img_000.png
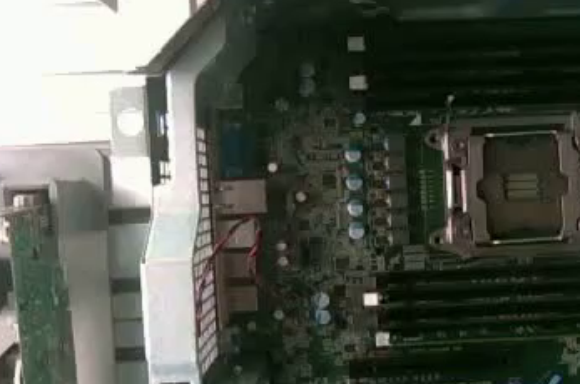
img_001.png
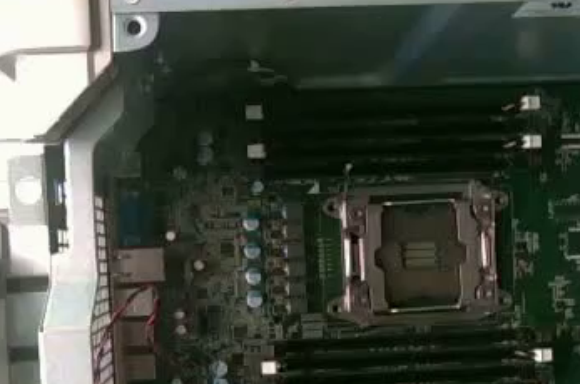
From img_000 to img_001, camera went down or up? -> up
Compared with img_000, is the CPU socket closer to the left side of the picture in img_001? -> yes
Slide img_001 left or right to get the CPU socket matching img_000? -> right
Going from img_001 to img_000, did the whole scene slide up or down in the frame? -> up
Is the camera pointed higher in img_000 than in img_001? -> no
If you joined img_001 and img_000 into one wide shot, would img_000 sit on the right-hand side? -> no
